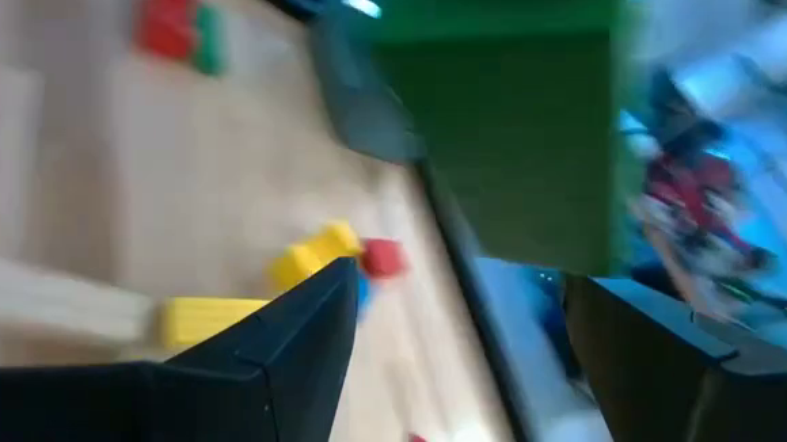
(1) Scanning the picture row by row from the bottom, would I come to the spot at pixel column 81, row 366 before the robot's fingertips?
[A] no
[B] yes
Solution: [B] yes
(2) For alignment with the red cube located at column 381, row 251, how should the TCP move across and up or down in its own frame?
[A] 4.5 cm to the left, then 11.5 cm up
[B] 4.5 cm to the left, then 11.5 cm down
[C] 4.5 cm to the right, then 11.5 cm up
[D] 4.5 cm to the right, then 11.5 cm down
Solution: [B] 4.5 cm to the left, then 11.5 cm down
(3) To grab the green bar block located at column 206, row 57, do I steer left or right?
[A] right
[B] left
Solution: [B] left
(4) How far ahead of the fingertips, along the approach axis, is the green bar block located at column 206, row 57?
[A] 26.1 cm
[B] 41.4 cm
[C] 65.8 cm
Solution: [A] 26.1 cm
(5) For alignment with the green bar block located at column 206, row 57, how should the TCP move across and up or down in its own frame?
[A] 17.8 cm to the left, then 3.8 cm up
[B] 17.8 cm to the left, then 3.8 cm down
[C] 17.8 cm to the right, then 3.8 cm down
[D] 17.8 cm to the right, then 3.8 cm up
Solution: [A] 17.8 cm to the left, then 3.8 cm up
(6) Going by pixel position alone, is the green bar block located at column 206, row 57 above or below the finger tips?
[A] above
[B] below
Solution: [A] above
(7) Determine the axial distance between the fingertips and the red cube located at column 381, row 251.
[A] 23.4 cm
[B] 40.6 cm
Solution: [A] 23.4 cm
